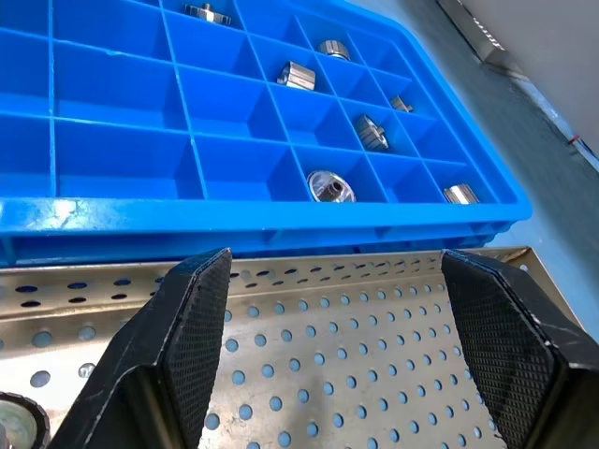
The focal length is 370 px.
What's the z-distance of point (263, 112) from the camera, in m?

0.229 meters

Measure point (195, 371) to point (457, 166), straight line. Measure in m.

0.284 meters

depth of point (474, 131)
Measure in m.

0.305 meters

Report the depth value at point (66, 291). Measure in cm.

13.6 centimeters

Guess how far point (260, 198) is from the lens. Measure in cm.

22.0 centimeters

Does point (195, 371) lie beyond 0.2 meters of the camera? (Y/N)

N

